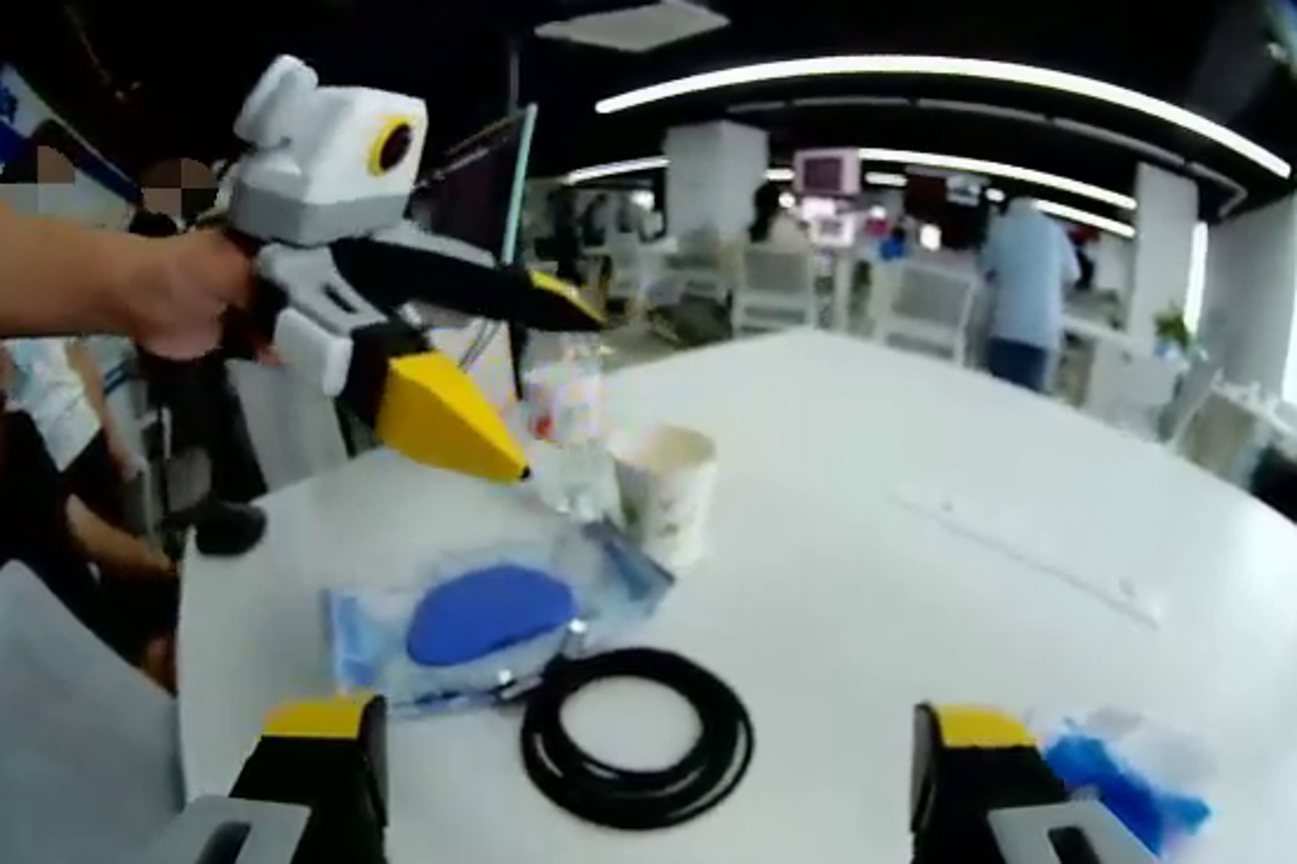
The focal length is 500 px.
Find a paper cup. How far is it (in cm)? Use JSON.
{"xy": [648, 453], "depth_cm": 35.4}
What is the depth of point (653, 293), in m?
3.687
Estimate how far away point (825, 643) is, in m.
0.275
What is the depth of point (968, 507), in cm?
39.4
